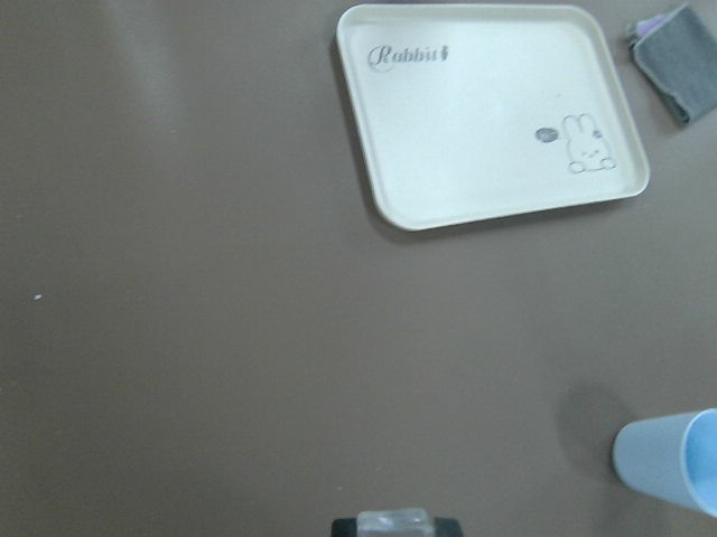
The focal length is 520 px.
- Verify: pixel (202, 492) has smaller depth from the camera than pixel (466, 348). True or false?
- True
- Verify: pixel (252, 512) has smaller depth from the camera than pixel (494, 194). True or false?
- True
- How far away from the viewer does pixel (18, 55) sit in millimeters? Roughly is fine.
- 397 mm
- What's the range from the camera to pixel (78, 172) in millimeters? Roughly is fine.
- 388 mm
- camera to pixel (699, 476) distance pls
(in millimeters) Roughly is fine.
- 428 mm
